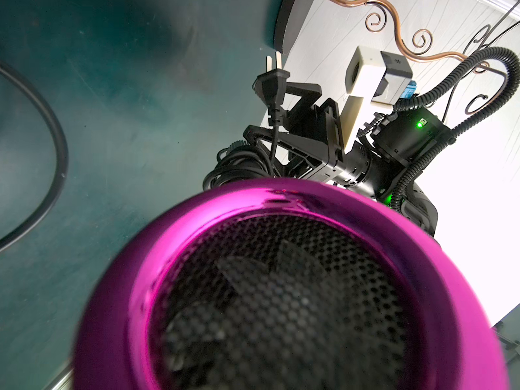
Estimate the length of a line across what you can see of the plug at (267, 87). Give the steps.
Actual size ≈ 3.1 cm
Endpoints: (252, 86), (285, 90)
Size in pixels = √((285 − 252)² + (90 − 86)²) = 33 px
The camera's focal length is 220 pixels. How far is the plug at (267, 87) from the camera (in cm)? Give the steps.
Distance = focal length × actual size / size in pixels = 220 × 3.1 / 33 = 20.7 cm
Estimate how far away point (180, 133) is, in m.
0.246
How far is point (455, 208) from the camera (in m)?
0.637
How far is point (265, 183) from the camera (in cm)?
9.0
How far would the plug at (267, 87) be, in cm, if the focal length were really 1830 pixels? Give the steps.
Distance = focal length × actual size / size in pixels = 1830 × 3.1 / 33 = 171.9 cm
